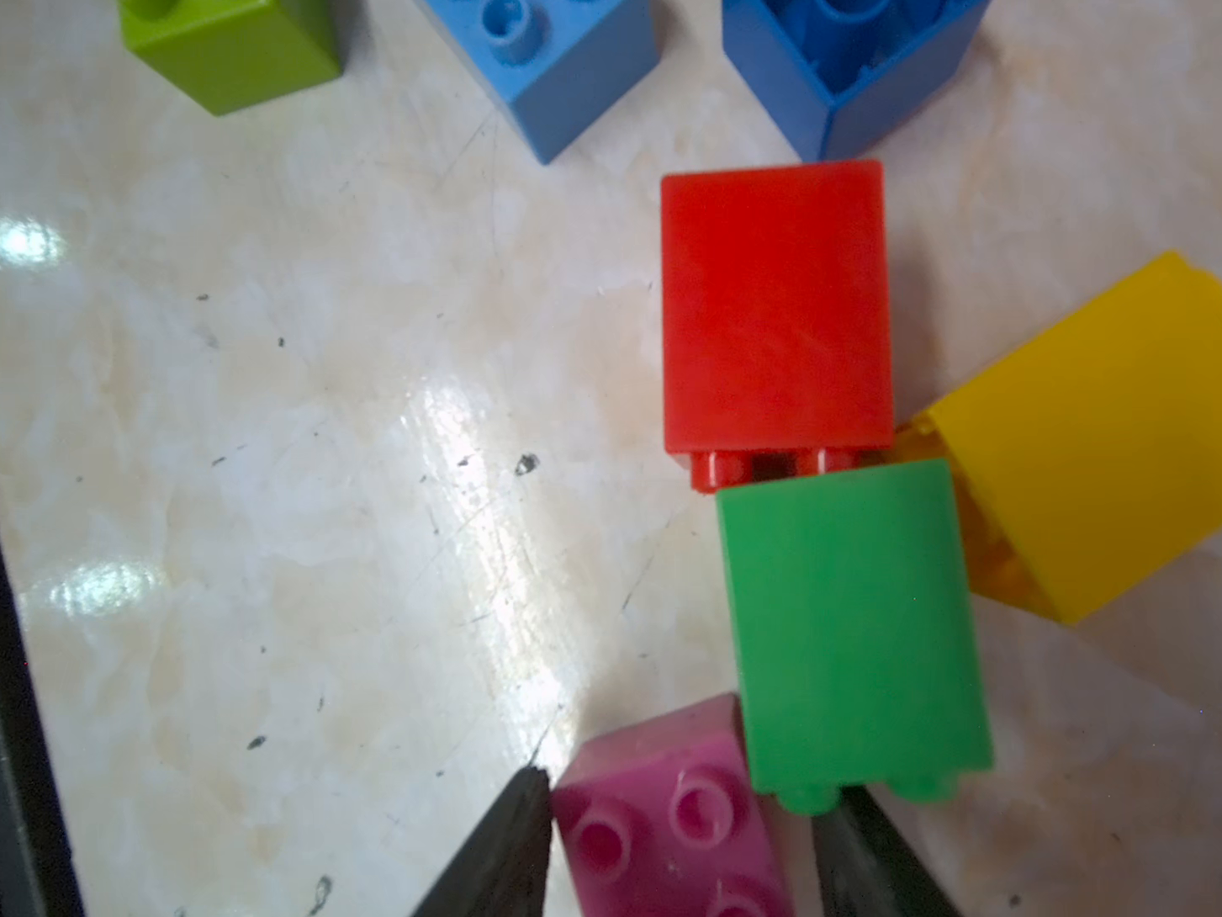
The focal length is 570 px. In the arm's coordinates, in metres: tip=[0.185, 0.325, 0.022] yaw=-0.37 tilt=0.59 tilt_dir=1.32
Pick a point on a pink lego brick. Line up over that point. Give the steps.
Pink lego brick: at (659, 818)
Where the gripper would land: (684, 798)
Gap right in the image: about -0.003 m
Gap up in the image: about -0.001 m
Image right, in the arm's axes = (cos(yaw), sin(yaw)) = (cos(-0.37), sin(-0.37)) = (0.932, -0.362)
Image up, in the arm's axes = (-sin(yaw), cos(yaw)) = (0.362, 0.932)
Move = gap right * image right + gap up * image up = -0.003 * (0.932, -0.362) + (-0.001) * (0.362, 0.932) = (-0.003, 0.000) m
Target = tip + move = (0.185, 0.325) + (-0.003, 0.000) = (0.182, 0.325) m
Length of the move = sqrt((-0.003)^2 + 0.000^2) = 0.003 m
Already lined up (within 0.02 m)? 0.003 < 0.02, so yes
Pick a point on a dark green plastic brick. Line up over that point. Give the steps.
Dark green plastic brick: at (844, 559)
Where the gripper would land: (684, 798)
Gap right in the image: about 0.023 m
Gap up in the image: about 0.037 m
Image right, in the arm's axes = (cos(yaw), sin(yaw)) = (cos(-0.37), sin(-0.37)) = (0.932, -0.362)
Image up, in the arm's axes = (-sin(yaw), cos(yaw)) = (0.362, 0.932)
Move = gap right * image right + gap up * image up = 0.023 * (0.932, -0.362) + 0.037 * (0.362, 0.932) = (0.035, 0.026) m
Target = tip + move = (0.185, 0.325) + (0.035, 0.026) = (0.220, 0.351) m
Length of the move = sqrt(0.035^2 + 0.026^2) = 0.044 m
Already lined up (within 0.02 m)? 0.044 >= 0.02, so no
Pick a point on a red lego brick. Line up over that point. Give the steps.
Red lego brick: at (777, 324)
Where the gripper would land: (684, 798)
Gap right in the image: about 0.014 m
Gap up in the image: about 0.068 m
Image right, in the arm's axes = (cos(yaw), sin(yaw)) = (cos(-0.37), sin(-0.37)) = (0.932, -0.362)
Image up, in the arm's axes = (-sin(yaw), cos(yaw)) = (0.362, 0.932)
Move = gap right * image right + gap up * image up = 0.014 * (0.932, -0.362) + 0.068 * (0.362, 0.932) = (0.038, 0.058) m
Target = tip + move = (0.185, 0.325) + (0.038, 0.058) = (0.223, 0.383) m
Length of the move = sqrt(0.038^2 + 0.058^2) = 0.069 m
Already lined up (within 0.02 m)? 0.069 >= 0.02, so no
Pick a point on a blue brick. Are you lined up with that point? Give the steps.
Blue brick: at (558, 50)
Where the gripper would land: (684, 798)
Gap right in the image: about -0.021 m
Gap up in the image: about 0.118 m
Image right, in the arm's axes = (cos(yaw), sin(yaw)) = (cos(-0.37), sin(-0.37)) = (0.932, -0.362)
Image up, in the arm's axes = (-sin(yaw), cos(yaw)) = (0.362, 0.932)
Move = gap right * image right + gap up * image up = -0.021 * (0.932, -0.362) + 0.118 * (0.362, 0.932) = (0.023, 0.118) m
Target = tip + move = (0.185, 0.325) + (0.023, 0.118) = (0.208, 0.443) m
Length of the move = sqrt(0.023^2 + 0.118^2) = 0.120 m
Lined up (within 0.02 m)? 0.120 >= 0.02, so no
